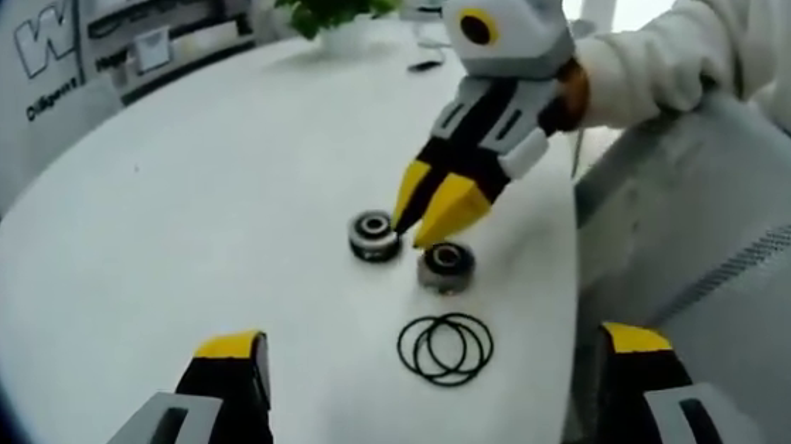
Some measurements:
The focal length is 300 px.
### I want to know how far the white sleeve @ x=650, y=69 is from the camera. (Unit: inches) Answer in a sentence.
The white sleeve @ x=650, y=69 has a depth from the camera of 8.0 in.

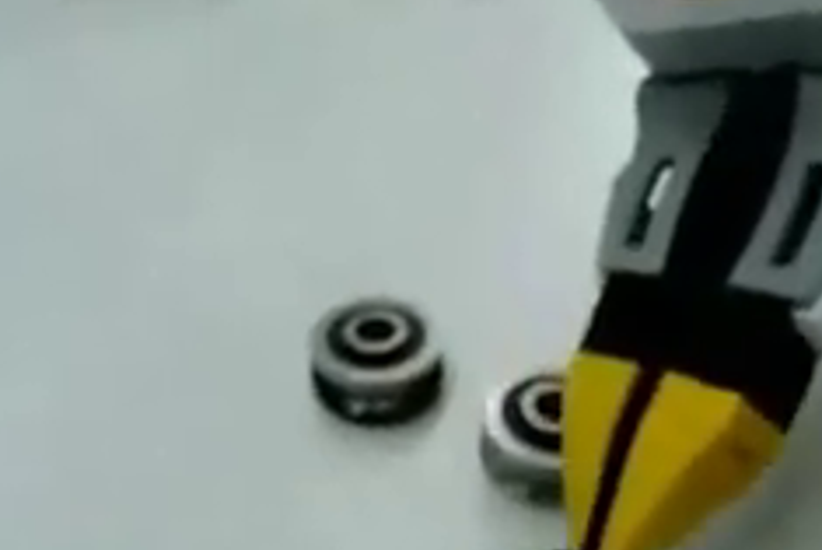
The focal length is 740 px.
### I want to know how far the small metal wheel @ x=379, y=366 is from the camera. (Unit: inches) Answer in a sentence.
The small metal wheel @ x=379, y=366 has a depth from the camera of 8.8 in.

